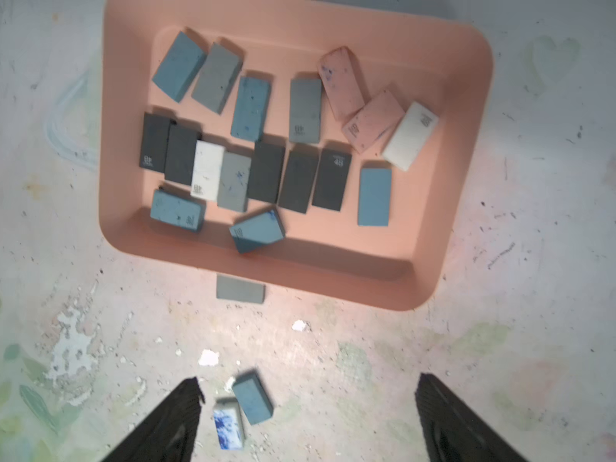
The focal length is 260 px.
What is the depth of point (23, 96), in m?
0.24
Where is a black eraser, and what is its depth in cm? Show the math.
Position in the image: (335, 161)
Opposite edges: (316, 176), (345, 182)
Size in pixels = √((345 − 316)² + (182 − 176)²) = 30 px
Actual size ≈ 2.5 cm
Depth = focal length × actual size / size in pixels = 260 × 2.5 / 30 = 21.7 cm
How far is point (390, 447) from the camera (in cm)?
26.3
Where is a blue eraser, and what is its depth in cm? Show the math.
Position in the image: (184, 60)
Opposite edges: (164, 57), (195, 76)
Size in pixels = √((195 − 164)² + (76 − 57)²) = 36 px
Actual size ≈ 3.1 cm
Depth = focal length × actual size / size in pixels = 260 × 3.1 / 36 = 22.4 cm
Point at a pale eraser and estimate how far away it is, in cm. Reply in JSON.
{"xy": [210, 153], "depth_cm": 22.4}
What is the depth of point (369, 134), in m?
0.21
